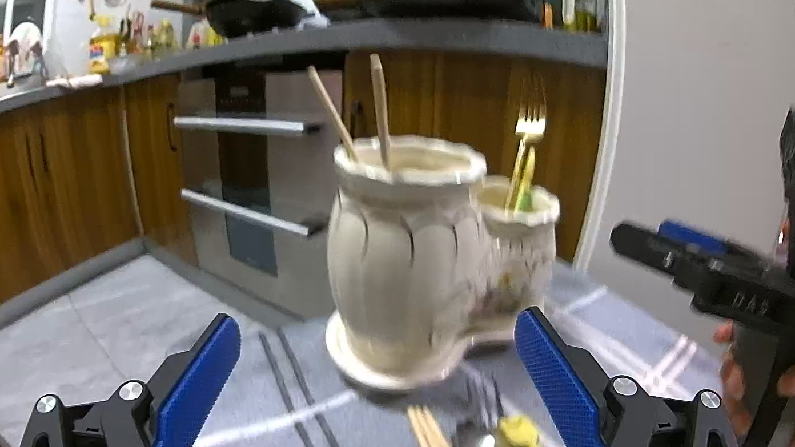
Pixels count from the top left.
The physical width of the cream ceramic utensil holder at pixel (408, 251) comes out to 9 cm.
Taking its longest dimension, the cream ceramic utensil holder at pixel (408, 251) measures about 17 cm.
